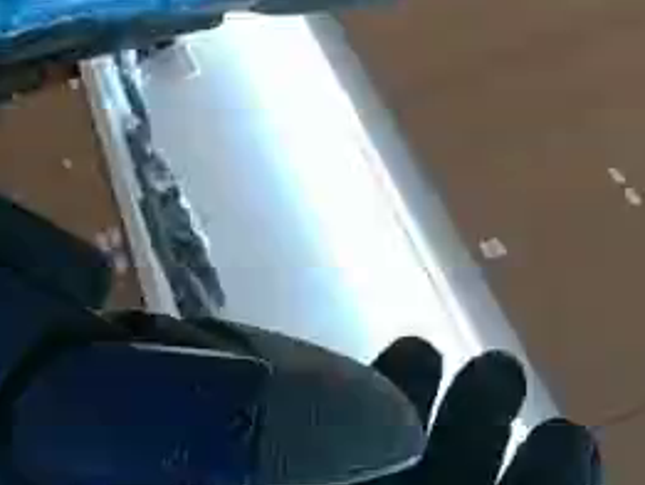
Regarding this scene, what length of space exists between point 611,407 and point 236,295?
3.245 ft

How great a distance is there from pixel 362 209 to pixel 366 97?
1.110 ft

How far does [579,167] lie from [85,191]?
1.237 metres

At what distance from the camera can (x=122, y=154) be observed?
2.491 metres

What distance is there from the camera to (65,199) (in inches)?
92.73

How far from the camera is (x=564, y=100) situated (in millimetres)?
2588

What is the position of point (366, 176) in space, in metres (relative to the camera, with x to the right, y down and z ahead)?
(0.124, -0.188, 2.755)

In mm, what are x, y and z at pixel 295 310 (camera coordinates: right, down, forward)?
(-73, 174, 2535)

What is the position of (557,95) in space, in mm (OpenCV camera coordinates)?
(626, -395, 2603)

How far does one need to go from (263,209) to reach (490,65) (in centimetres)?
74.8

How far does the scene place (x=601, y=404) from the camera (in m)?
2.124

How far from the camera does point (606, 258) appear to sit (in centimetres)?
231.2

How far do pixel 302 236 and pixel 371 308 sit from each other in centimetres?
30.1

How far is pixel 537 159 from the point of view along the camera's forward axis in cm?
250.2

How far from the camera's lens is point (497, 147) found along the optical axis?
254.2 cm

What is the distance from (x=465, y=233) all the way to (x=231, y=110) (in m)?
0.926

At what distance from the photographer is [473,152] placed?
2.544 meters

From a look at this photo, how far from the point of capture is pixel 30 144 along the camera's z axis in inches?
97.54
